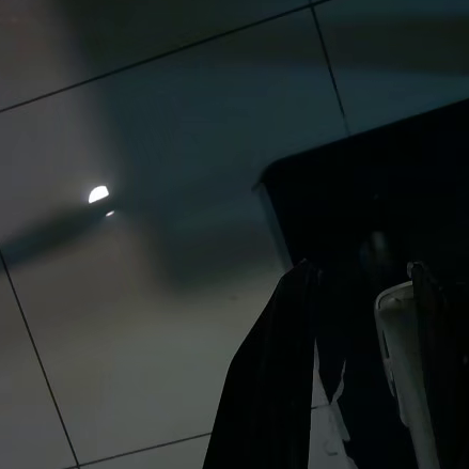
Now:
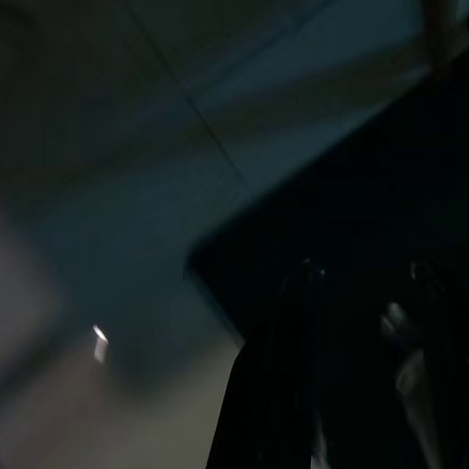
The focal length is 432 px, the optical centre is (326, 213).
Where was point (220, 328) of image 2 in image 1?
[274, 253]
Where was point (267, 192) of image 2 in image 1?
[366, 131]
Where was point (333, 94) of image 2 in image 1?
out of view
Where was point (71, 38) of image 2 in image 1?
out of view
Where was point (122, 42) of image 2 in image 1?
out of view
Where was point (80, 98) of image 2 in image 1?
out of view
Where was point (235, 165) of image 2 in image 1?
[341, 91]
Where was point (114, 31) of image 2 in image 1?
out of view
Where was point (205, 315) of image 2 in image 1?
[263, 236]
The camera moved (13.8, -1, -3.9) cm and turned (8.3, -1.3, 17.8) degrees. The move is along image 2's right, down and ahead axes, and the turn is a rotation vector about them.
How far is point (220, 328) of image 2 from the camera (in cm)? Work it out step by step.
Match in image 1: (274, 253)
Lens distortion: small
Without the rotation = (274, 253) rotated by (-8.3, 1.3, -17.8) degrees = (307, 329)
Shift in x = 307 − 220 = 87 px
Pixels from centre = 307 − 326 = -19 px
Depth = (focal length × move right − pixels from centre × move ahead) / shift = (432 × 13.8 − (-19) × (-3.9)) / 87 = (5961.6 − 74.1) / 87 = 5887.5 / 87 = 67.7 cm
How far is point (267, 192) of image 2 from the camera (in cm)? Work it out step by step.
Match in image 1: (366, 131)
Lens distortion: small
Without the rotation = (366, 131) rotated by (-8.3, 1.3, -17.8) degrees = (358, 184)
Shift in x = 358 − 267 = 91 px
Pixels from centre = 358 − 326 = 32 px
Depth = (focal length × move right − pixels from centre × move ahead) / shift = (432 × 13.8 − 32 × (-3.9)) / 91 = (5961.6 − (-124.8)) / 91 = 6086.4 / 91 = 66.9 cm
